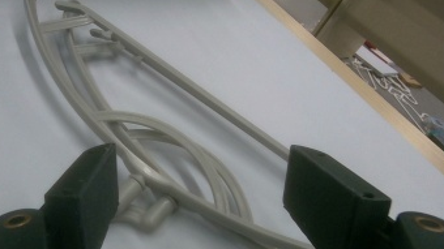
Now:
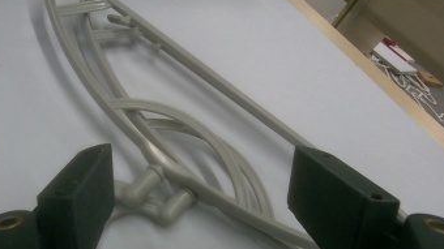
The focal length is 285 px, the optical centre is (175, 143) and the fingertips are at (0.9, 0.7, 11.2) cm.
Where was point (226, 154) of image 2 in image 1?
[206, 161]
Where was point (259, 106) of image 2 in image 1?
[238, 115]
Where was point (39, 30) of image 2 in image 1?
[23, 46]
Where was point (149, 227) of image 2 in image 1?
[132, 234]
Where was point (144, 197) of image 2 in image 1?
[127, 205]
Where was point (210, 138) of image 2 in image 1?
[191, 147]
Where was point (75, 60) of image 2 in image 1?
[57, 75]
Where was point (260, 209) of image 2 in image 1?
[239, 214]
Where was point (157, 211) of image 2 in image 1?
[139, 219]
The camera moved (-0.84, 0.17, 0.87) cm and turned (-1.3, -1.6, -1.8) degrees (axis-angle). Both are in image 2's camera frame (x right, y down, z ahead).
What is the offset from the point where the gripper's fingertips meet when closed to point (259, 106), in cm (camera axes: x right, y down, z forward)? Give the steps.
In image 1: (238, 115)
Lens distortion: small
Corrected for the turn = (238, 115) rotated by (1.3, 1.6, 1.8) degrees = (248, 110)
Shift in x = 248 − 259 = -11 px
Pixels from centre = 248 − 175 = 73 px
Depth = (focal length × move right − pixels from centre × move ahead) ÷ shift = (285 × (-0.84) − 73 × 0.87) ÷ (-11) = (-239.4 − 63.51) ÷ (-11) = -302.91 ÷ (-11) = 27.5 cm
Right of the camera = (x − centre x) × depth ÷ focal length = (259 − 175) × 27.5 ÷ 285 = 8.1 cm
Down from the camera = (y − centre y) × depth ÷ focal length = (106 − 143) × 27.5 ÷ 285 = -3.6 cm
From the fingertips = (right, down, depth) − fingertips = (8.1, -3.6, 27.5) − (0.9, 0.7, 11.2) = (7.2, -4.3, 16.3) cm
If I closed now, would that point be between the fingertips? no
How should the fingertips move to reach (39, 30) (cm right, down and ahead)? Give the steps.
In image 1: (23, 46)
Lens distortion: small
Corrected for the turn = (23, 46) rotated by (1.3, 1.6, 1.8) degrees = (35, 36)
Shift in y = 36 − 30 = 6 px, too small to triangulate
Depth ≈ 25.7 cm
Right of the camera ≈ -12.4 cm
Down from the camera ≈ -10.3 cm
From the fingertips = (right, down, depth) − fingertips = (-12.4, -10.3, 25.7) − (0.9, 0.7, 11.2) = (-13.3, -11.0, 14.5) cm
If I closed now, would that point be between the fingertips? no
